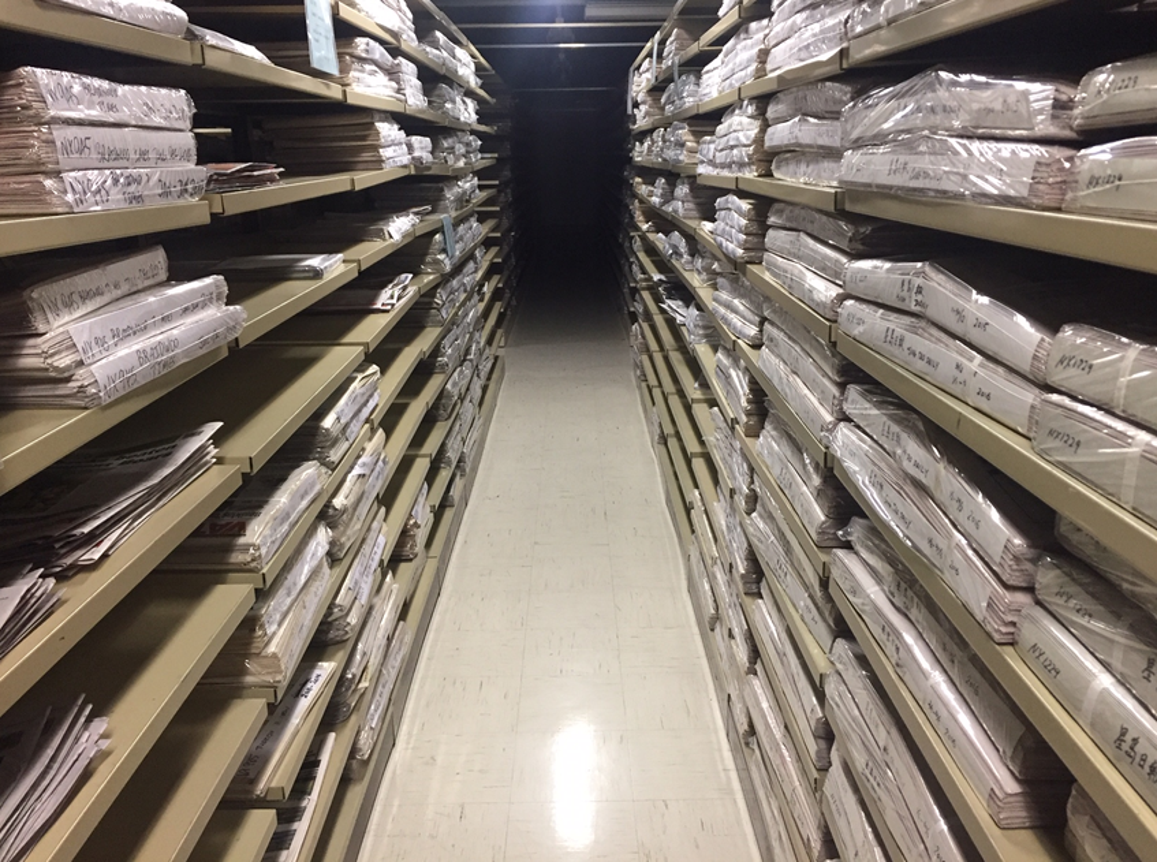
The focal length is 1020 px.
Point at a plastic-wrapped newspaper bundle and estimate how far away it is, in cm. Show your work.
Pixel: (947, 706)
Edges: (832, 553), (1037, 824)
Apparent span = √((1037 - 832)² + (824 - 553)²) = 340 px
True span ≈ 39.4 cm
Distance from the camera = focal length · true span / apparent span = 1020 · 39.4 / 340 = 118.2 cm
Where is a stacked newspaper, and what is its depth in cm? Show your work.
Pixel: (253, 521)
Edges: (165, 567), (324, 467)
Apparent span = √((324 - 165)² + (567 - 467)²) = 188 px
True span ≈ 28.0 cm
Distance from the camera = focal length · true span / apparent span = 1020 · 28.0 / 188 = 151.9 cm
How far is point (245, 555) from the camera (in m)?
1.46
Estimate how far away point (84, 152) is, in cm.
106.6
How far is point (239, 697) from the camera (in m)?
1.46
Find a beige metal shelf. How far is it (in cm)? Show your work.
Pixel: (253, 399)
Edges: (124, 432), (362, 355)
Apparent span = √((362 - 124)² + (432 - 355)²) = 250 px
True span ≈ 40.9 cm
Distance from the camera = focal length · true span / apparent span = 1020 · 40.9 / 250 = 166.9 cm
